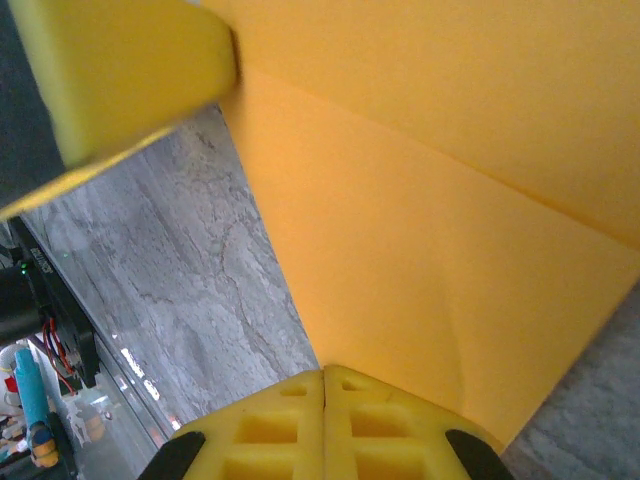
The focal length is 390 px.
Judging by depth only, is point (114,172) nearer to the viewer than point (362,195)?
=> Nope.
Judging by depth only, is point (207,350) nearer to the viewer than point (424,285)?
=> Nope.
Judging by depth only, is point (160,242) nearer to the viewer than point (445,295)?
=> Nope.
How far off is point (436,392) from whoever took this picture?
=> 72 mm.
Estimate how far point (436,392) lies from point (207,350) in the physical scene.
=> 96 mm.
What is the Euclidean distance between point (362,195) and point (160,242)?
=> 102 mm.
